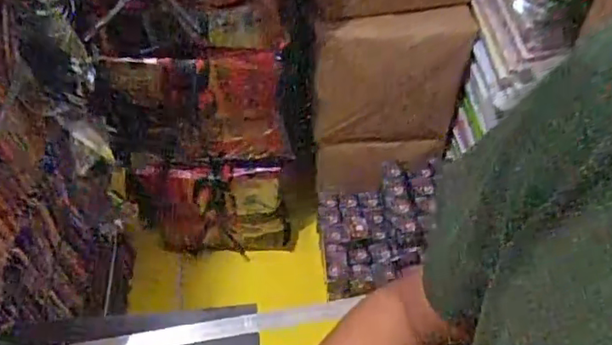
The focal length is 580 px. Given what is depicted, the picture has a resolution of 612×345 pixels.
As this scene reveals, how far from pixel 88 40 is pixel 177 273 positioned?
827mm

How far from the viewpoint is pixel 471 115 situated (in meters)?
1.547

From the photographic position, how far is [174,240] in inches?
64.32

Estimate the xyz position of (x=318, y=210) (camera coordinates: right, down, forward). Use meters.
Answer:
(0.033, 0.111, 1.707)

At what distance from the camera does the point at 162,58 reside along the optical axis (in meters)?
1.142

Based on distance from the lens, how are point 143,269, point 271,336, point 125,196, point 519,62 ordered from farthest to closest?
point 143,269, point 125,196, point 519,62, point 271,336

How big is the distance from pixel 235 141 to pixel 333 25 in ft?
1.188

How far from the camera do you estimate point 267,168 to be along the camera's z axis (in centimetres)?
151.9

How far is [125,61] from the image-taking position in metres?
1.205

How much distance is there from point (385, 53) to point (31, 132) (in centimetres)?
81.0

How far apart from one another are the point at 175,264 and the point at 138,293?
15.8cm

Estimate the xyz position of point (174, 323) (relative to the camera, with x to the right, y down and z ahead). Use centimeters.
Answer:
(-20.4, 23.5, 88.0)

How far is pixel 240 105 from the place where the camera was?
50.87 inches

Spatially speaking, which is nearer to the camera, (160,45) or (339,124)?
(160,45)

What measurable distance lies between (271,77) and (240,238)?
60.6cm

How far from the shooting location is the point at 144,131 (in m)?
1.332

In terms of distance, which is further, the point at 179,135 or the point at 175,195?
the point at 175,195

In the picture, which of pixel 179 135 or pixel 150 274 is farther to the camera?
pixel 150 274

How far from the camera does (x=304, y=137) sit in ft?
4.892

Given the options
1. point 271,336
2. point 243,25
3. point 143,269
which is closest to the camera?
point 271,336

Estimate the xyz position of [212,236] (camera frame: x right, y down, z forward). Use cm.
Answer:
(-27.5, 18.7, 166.3)

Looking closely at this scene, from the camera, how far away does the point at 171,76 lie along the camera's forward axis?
119.4cm

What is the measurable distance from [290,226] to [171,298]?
450 millimetres
